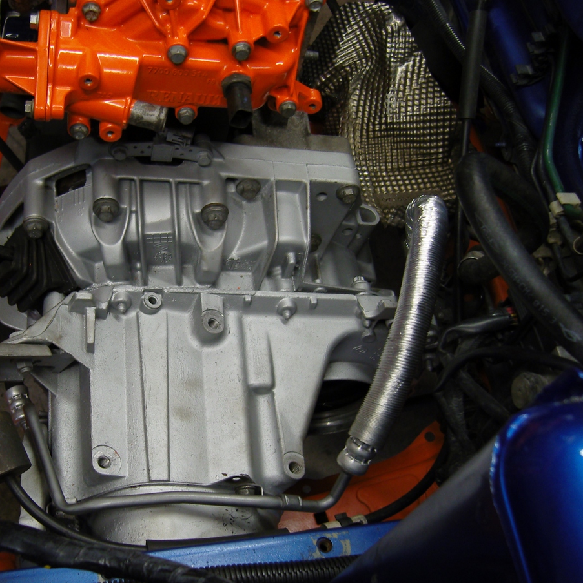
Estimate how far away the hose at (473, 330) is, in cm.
85.4
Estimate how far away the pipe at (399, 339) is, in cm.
64.5
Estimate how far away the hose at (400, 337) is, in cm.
64.5
